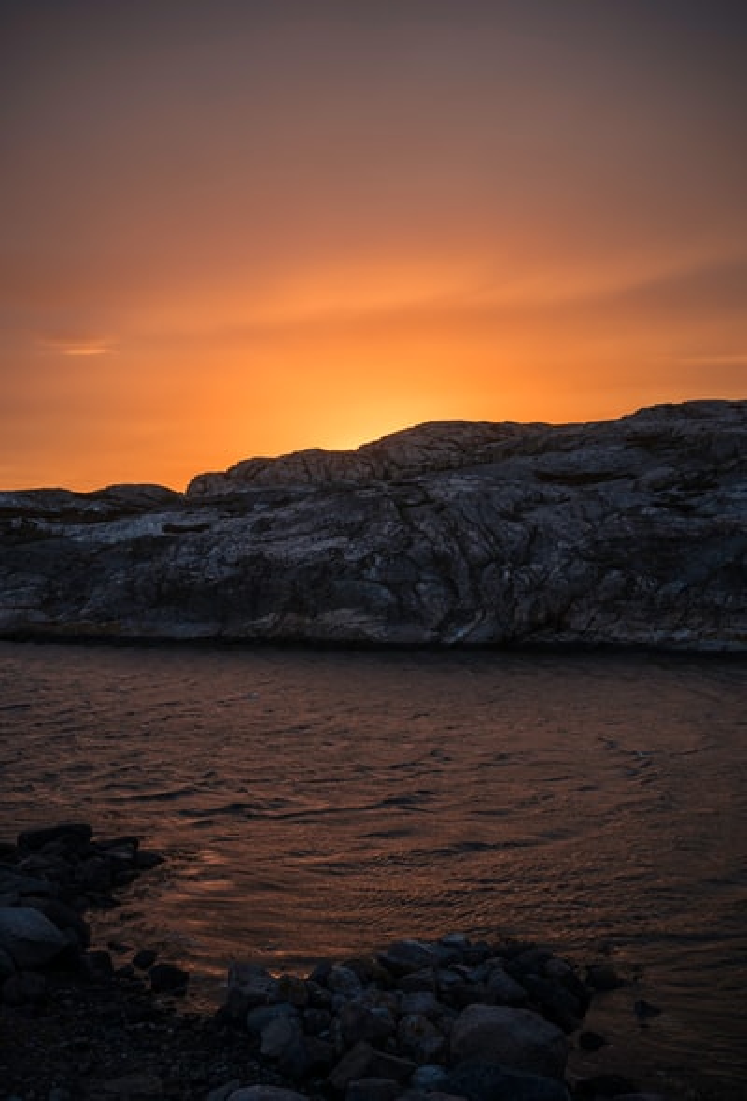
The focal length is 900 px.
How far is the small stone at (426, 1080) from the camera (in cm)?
893.8
